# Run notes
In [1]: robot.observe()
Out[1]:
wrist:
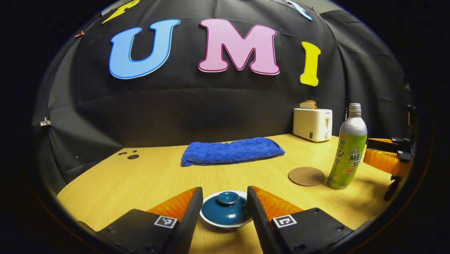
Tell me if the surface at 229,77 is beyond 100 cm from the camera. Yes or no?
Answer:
No
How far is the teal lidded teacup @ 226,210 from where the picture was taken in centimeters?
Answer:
11.2 cm
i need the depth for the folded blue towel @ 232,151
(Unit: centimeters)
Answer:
45.1 cm
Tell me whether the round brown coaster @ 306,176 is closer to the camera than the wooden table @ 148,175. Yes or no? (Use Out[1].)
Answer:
Yes
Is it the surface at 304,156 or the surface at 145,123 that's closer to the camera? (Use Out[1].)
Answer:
The surface at 304,156
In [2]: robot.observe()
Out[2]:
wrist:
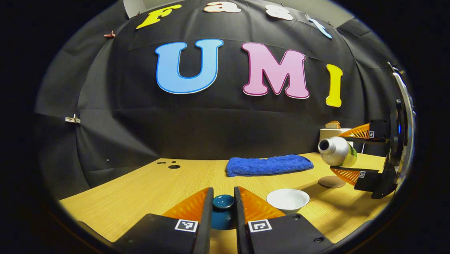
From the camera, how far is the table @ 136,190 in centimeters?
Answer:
25.5 cm
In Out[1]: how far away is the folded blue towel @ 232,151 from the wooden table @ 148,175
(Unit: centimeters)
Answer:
29.3 cm
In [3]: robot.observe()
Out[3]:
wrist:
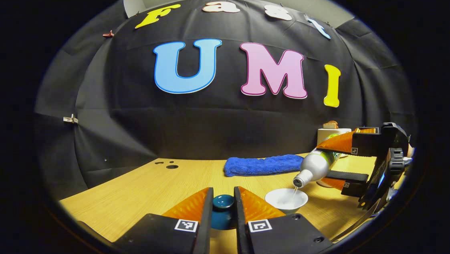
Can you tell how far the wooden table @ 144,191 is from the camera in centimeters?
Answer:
26.4 cm
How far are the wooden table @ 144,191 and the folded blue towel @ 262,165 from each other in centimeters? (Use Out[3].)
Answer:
43.6 cm
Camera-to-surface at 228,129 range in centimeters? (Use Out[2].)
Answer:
61.8 cm
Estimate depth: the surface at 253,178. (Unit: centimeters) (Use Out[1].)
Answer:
29.4 cm
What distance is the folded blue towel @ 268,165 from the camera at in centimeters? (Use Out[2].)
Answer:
48.6 cm
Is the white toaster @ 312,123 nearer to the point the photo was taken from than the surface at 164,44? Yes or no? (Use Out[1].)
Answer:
No
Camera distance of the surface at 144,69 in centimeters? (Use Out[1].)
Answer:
39.4 cm
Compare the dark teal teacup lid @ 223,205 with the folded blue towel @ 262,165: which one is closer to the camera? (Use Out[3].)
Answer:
The dark teal teacup lid
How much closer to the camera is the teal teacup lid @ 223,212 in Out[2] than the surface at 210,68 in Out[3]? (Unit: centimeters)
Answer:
43.3 cm
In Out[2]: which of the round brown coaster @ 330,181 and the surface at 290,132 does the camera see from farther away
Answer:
The surface at 290,132
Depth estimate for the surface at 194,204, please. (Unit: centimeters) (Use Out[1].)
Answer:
9.7 cm
